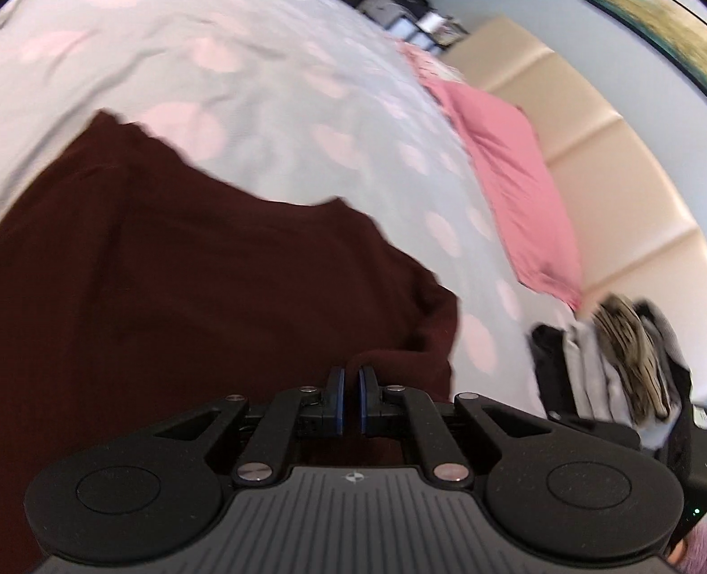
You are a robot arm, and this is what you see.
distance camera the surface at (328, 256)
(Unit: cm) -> 23.5 cm
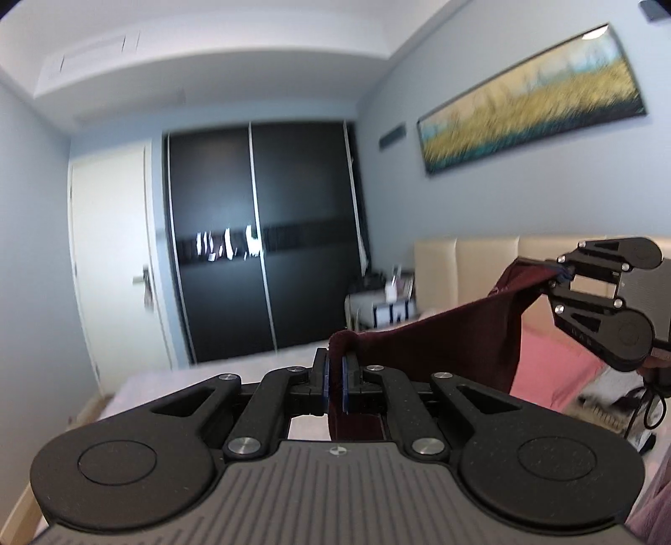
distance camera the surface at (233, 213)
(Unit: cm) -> 255.9 cm
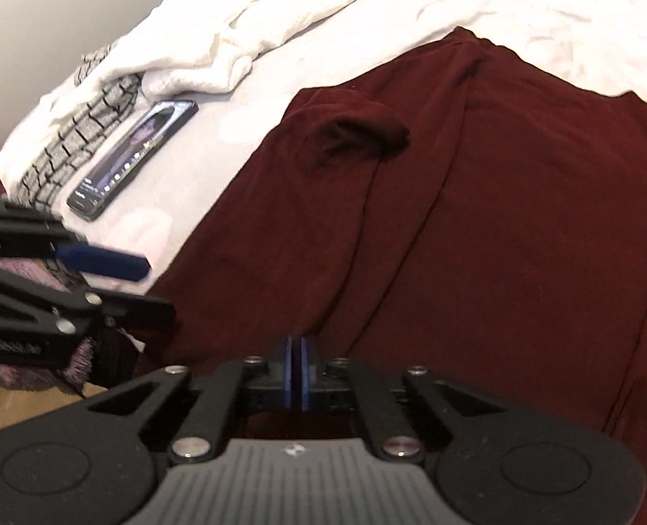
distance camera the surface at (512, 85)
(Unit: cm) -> 24.8 cm
